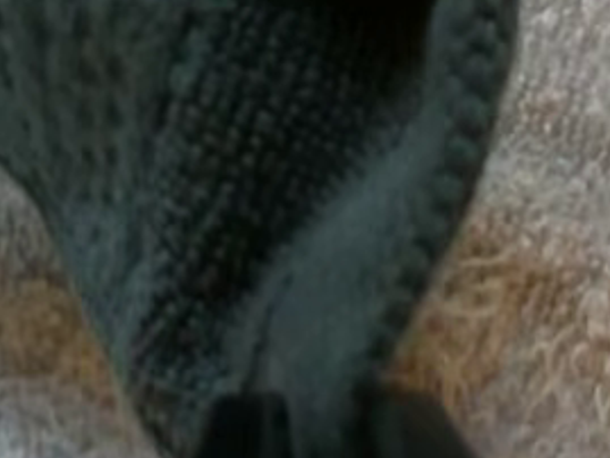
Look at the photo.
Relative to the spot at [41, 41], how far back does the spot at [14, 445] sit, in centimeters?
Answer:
6.4 centimetres
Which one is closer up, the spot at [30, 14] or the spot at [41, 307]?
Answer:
the spot at [30, 14]
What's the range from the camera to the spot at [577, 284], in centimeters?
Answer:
21.6 centimetres
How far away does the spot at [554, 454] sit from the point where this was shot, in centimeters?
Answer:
22.0 centimetres
